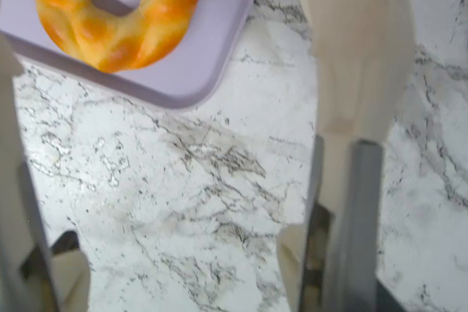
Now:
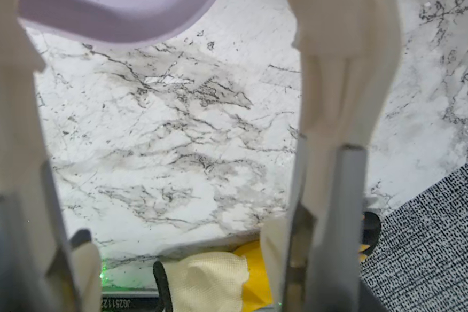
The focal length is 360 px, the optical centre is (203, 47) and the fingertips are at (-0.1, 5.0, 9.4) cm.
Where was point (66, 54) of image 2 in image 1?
[143, 127]
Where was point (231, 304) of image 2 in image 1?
out of view
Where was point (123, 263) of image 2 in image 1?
out of view
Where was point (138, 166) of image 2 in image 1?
[189, 232]
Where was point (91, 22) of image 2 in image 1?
[157, 100]
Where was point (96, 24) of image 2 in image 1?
[160, 101]
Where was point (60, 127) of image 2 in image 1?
[137, 187]
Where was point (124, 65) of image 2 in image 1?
[176, 136]
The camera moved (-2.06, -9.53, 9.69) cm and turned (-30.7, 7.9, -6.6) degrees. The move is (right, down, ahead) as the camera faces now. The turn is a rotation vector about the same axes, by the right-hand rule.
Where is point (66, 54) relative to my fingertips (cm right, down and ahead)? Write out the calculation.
In image 1: (143, 127)
Lens distortion: small
Corrected for the turn = (143, 127) rotated by (30.7, -7.9, 6.6) degrees = (89, -83)
Parallax in y = -83 - 54 = -137 px
Pixels from centre = -83 - 47 = -130 px
Depth = (focal length * move down - pixels from centre * move ahead) / parallax = (360 * (-9.53) - (-130) * 9.69) / (-137) = (-3430.8 - (-1259.7)) / (-137) = -2171.1 / (-137) = 15.8 cm
Right of the camera = (x - centre x) * depth / focal length = (66 - 203) * 15.8 / 360 = -6.0 cm
Down from the camera = (y - centre y) * depth / focal length = (54 - 47) * 15.8 / 360 = 0.3 cm
From the fingertips = (right, down, depth) - fingertips = (-6.0, 0.3, 15.8) - (-0.1, 5.0, 9.4) = (-5.9, -4.7, 6.4) cm
If I closed now, would that point be between the fingertips? no
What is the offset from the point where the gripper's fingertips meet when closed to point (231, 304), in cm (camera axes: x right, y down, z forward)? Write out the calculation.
In image 1: out of view, so can't triangulate
Depth by eye ~ 30.5 cm
Right of the camera ~ 2.4 cm
Down from the camera ~ 20.5 cm
From the fingertips = (right, down, depth) - fingertips = (2.4, 20.5, 30.5) - (-0.1, 5.0, 9.4) = (2.5, 15.5, 21.1) cm
If I closed now, would that point be between the fingertips? no
